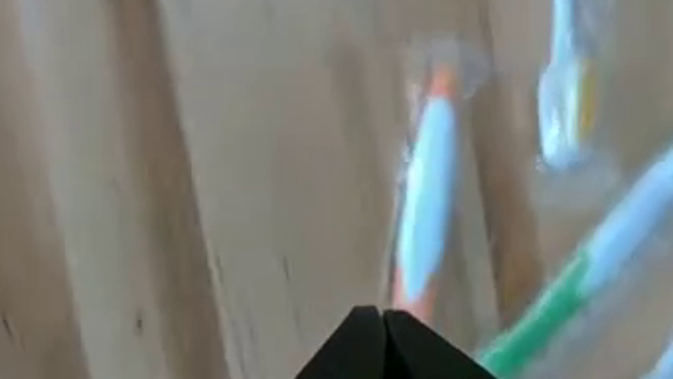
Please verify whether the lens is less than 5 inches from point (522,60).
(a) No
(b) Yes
a

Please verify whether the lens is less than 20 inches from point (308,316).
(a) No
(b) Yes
b

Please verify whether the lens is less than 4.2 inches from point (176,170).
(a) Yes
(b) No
b

